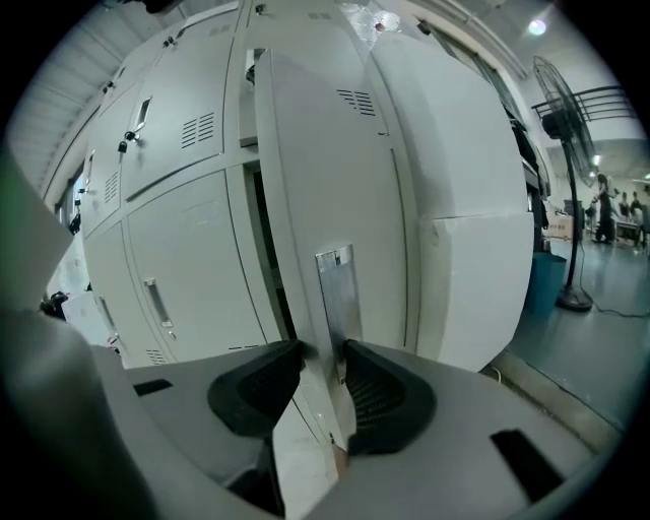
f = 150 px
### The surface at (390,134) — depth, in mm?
219 millimetres

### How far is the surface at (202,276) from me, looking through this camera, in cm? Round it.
23 centimetres

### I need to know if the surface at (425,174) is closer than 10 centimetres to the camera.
No

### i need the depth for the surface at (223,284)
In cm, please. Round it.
24 centimetres

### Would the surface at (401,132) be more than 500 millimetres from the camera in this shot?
No

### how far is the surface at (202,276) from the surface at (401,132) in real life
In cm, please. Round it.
46 centimetres

